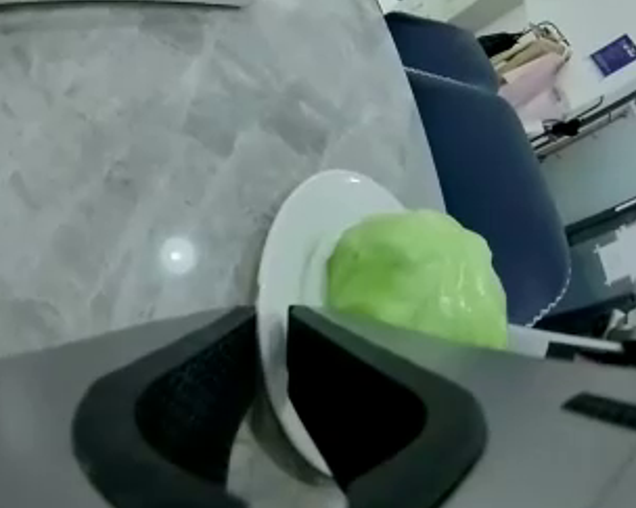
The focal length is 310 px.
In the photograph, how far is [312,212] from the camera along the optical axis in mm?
148

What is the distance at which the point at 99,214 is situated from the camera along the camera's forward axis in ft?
0.274

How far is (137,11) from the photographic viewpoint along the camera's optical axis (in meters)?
0.098

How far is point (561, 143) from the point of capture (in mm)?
2566

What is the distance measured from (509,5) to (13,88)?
4376 millimetres

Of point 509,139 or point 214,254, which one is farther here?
point 509,139

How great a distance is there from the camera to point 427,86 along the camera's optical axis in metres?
0.390

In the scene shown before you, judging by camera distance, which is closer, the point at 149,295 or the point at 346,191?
the point at 149,295

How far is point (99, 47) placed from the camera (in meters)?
0.085

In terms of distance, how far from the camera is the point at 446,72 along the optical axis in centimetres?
57.7

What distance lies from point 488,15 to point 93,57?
4276 millimetres

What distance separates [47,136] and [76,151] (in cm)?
1.1

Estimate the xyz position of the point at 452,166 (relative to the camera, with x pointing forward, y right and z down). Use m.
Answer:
(0.355, 0.161, -0.096)

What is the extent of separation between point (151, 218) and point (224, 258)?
0.033 m

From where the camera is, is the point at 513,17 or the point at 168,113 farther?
the point at 513,17

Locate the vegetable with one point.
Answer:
[419,276]

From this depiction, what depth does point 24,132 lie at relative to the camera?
2.59 inches

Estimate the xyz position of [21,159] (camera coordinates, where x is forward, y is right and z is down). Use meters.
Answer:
(0.066, -0.086, -0.022)
